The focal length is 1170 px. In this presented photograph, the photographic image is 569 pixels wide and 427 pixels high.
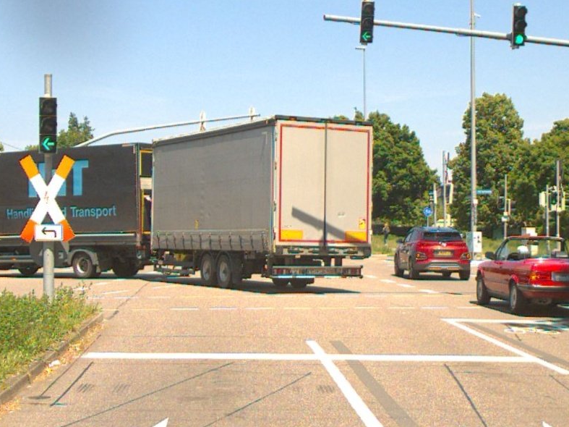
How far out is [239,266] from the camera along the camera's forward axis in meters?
27.7

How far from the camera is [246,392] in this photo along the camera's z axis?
10.7 meters

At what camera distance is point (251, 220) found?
87.1 feet

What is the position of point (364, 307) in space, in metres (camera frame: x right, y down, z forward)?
(1.49, 1.66, 21.66)

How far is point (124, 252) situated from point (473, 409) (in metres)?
25.4

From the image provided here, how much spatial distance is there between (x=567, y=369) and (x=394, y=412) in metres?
3.74

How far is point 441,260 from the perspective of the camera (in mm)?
34860

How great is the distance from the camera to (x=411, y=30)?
2462 cm

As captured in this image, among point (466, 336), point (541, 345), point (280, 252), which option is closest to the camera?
point (541, 345)

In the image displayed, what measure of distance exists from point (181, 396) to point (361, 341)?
523 centimetres

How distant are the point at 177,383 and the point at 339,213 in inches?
602

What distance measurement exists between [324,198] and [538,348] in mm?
11615

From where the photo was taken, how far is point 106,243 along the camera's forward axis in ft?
112

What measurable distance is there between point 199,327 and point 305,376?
542cm

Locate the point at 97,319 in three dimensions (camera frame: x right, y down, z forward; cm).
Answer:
(-272, 147, 1690)

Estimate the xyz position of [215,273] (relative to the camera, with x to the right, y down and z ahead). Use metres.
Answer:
(-1.70, 1.44, 28.96)

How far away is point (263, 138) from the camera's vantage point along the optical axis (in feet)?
86.0

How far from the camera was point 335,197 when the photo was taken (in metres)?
26.2

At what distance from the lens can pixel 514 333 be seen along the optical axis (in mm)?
16865

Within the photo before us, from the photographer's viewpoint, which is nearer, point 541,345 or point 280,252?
point 541,345

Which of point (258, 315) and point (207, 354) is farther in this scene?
point (258, 315)

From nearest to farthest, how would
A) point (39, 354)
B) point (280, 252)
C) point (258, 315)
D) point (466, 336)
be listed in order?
1. point (39, 354)
2. point (466, 336)
3. point (258, 315)
4. point (280, 252)

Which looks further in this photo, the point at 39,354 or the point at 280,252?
the point at 280,252
